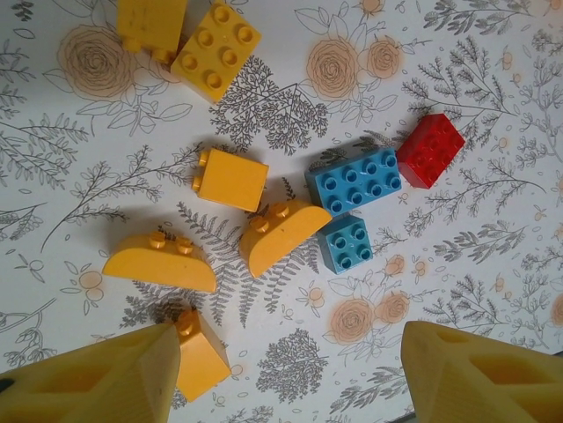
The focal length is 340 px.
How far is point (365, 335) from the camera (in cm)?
28.8
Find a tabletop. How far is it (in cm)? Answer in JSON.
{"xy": [493, 292], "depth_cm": 32.8}
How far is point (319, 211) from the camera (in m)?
0.219
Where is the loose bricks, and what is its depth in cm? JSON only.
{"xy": [354, 181], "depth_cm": 23.3}
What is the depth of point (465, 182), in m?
0.293
